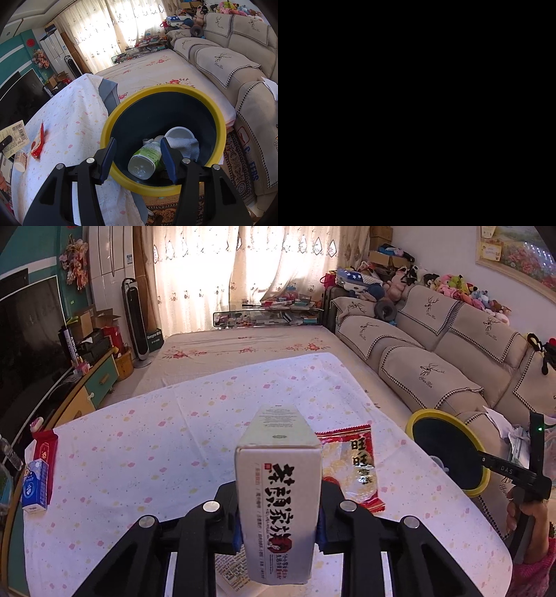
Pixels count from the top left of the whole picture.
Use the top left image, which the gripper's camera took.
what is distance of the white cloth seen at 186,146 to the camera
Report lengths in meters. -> 0.240
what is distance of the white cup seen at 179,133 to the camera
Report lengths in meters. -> 0.272
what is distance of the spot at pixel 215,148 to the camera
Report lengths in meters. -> 0.121
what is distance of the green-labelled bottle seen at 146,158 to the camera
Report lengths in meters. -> 0.174
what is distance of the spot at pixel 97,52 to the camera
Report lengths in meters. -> 2.231
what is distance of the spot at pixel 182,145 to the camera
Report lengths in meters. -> 0.242
